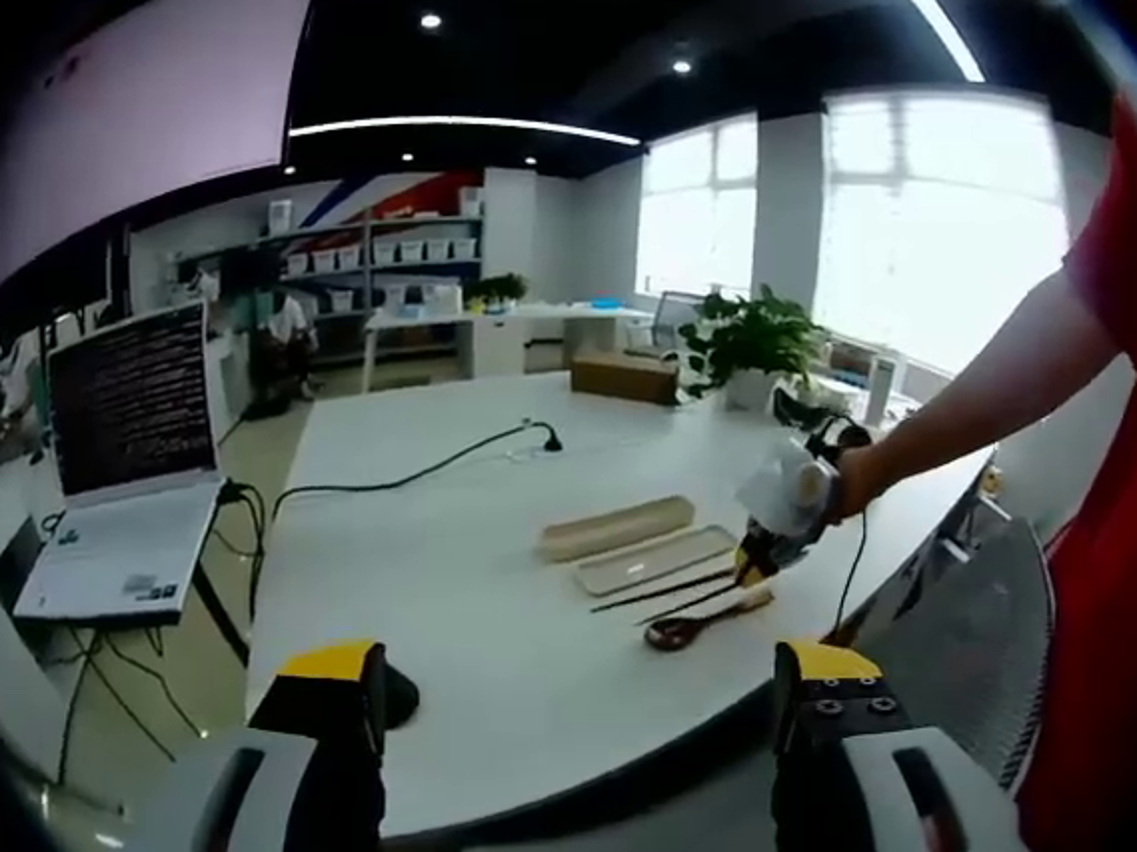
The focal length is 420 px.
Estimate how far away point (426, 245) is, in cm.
522.6
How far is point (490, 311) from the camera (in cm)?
351.2
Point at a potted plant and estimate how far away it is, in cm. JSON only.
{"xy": [756, 341], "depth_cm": 115.6}
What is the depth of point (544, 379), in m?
1.37
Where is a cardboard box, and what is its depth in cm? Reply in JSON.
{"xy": [608, 375], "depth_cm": 122.5}
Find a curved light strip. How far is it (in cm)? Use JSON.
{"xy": [556, 129], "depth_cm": 381.7}
